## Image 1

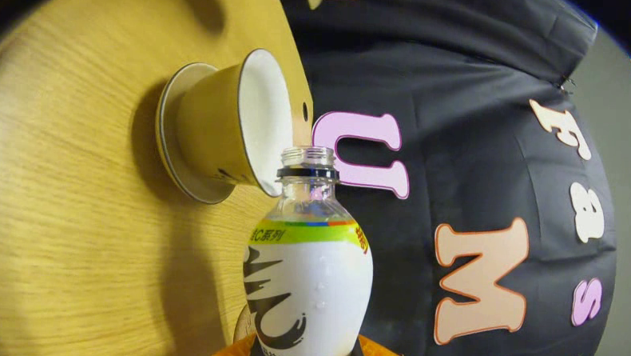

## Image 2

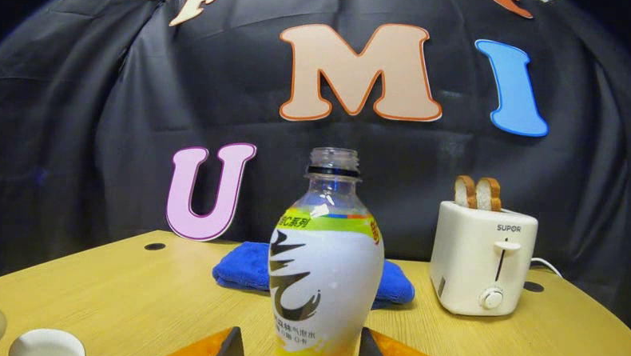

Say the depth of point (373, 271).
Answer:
Around 126 mm
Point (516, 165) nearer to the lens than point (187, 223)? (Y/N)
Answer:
Y
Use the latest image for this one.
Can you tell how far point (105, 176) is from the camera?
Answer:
Around 715 mm
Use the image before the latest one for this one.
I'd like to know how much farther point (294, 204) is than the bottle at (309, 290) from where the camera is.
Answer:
Around 25 mm
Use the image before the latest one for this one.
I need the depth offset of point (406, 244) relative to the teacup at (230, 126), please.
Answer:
Around 573 mm
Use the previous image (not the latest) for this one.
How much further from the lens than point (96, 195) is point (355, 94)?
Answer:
Around 827 mm
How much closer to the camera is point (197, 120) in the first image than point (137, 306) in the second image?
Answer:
153 mm
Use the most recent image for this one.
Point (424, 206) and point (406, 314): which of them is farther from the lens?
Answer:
Point (424, 206)
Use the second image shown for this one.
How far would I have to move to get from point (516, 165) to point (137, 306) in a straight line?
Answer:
Around 847 mm
